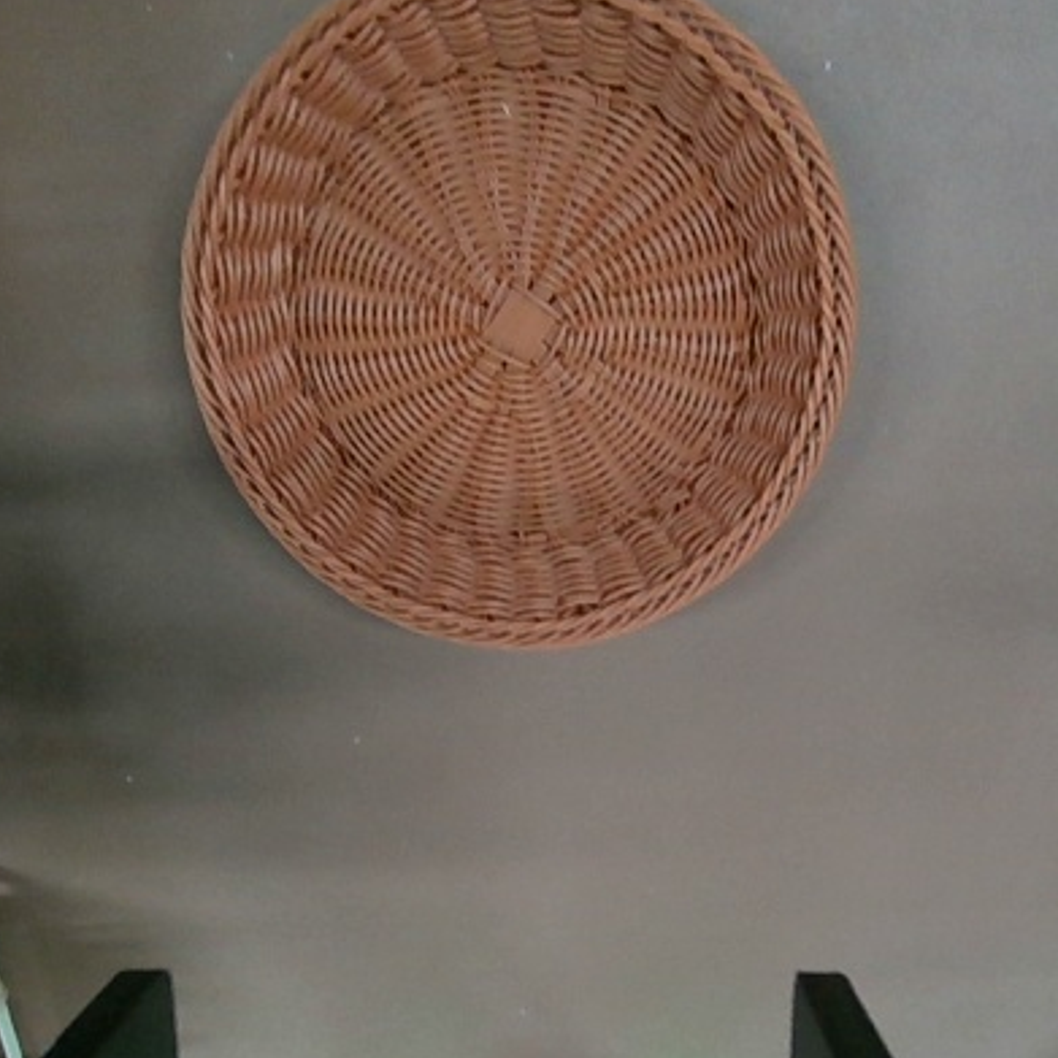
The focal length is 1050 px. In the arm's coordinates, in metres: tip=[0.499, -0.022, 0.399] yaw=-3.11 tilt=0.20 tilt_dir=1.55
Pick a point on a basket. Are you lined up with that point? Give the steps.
Basket: pixel (523, 285)
Where the gripper would land: (548, 483)
Gap right in the picture ≈ -0.010 m
Gap up in the picture ≈ 0.094 m
Picture right, in the arm's axes = (cos(yaw), sin(yaw)) = (cos(-3.11), sin(-3.11)) = (-1.000, -0.032)
Picture up, in the arm's axes = (-sin(yaw), cos(yaw)) = (0.032, -1.000)
Move = gap right × picture right + gap up × picture up = -0.010 × (-1.000, -0.032) + 0.094 × (0.032, -1.000) = (0.013, -0.094) m
Goal = tip + move = (0.499, -0.022) + (0.013, -0.094) = (0.512, -0.116) m
Length of the move = √(0.013² + (-0.094)²) = 0.095 m
Lined up (within 0.02 m)? 0.095 ≥ 0.02, so no
